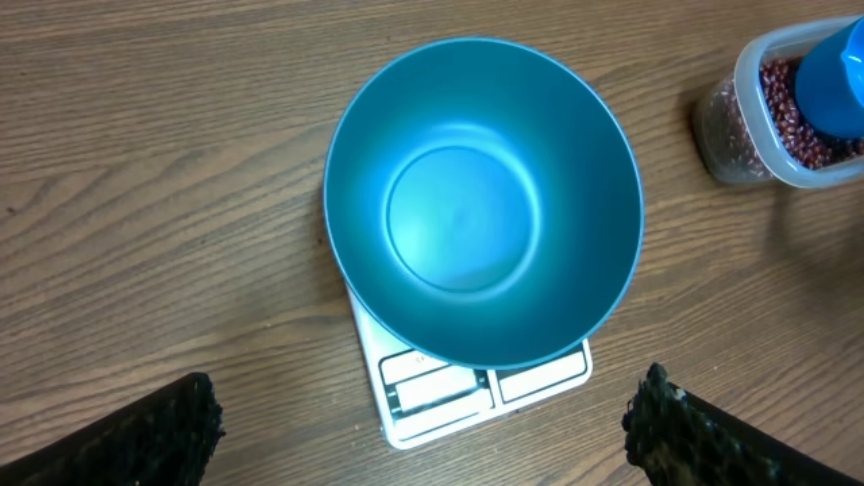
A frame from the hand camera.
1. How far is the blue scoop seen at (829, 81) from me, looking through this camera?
12.2 in
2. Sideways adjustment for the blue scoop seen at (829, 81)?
right by 11.2 in
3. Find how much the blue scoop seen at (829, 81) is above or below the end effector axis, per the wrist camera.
up by 1.6 in
